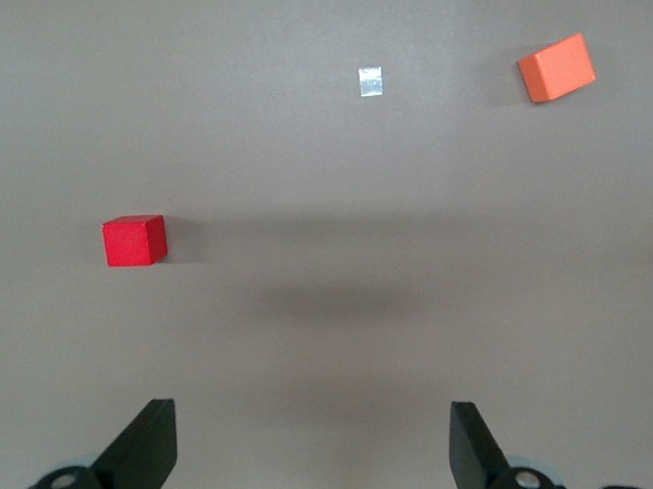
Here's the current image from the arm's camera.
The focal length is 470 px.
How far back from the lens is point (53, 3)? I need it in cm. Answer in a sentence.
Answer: Point (53, 3) is at a depth of 49.3 centimetres.
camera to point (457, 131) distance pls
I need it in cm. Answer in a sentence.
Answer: Point (457, 131) lies at roughly 51.1 centimetres from the camera.
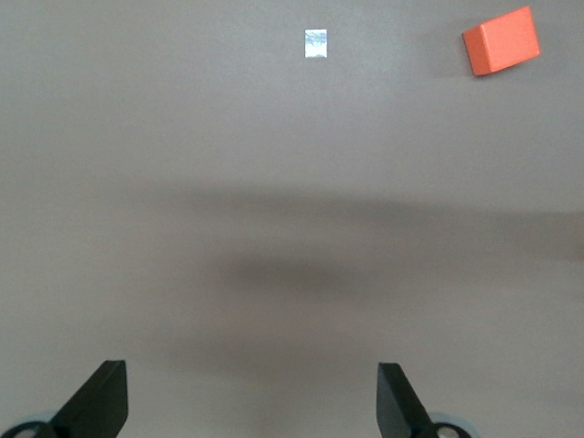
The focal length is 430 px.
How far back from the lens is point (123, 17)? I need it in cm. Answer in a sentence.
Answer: Point (123, 17) is at a depth of 46.4 centimetres.
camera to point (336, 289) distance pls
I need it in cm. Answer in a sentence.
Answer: Point (336, 289) lies at roughly 54.5 centimetres from the camera.
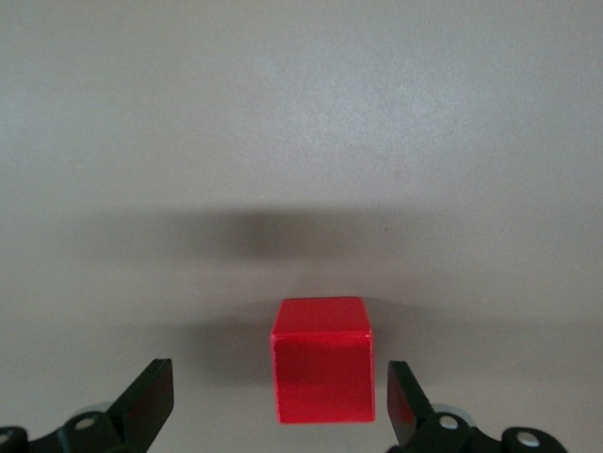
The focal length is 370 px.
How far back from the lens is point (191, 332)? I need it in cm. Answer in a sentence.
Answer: Point (191, 332) is at a depth of 22.0 centimetres.
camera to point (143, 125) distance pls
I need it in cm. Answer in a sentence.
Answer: Point (143, 125) lies at roughly 19.8 centimetres from the camera.
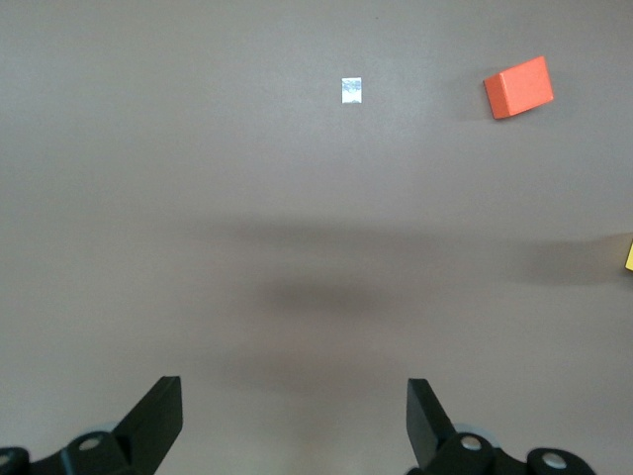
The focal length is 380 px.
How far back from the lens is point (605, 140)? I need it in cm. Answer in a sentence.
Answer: Point (605, 140) is at a depth of 46.6 centimetres.
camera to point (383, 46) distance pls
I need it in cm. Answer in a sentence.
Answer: Point (383, 46) lies at roughly 45.3 centimetres from the camera.
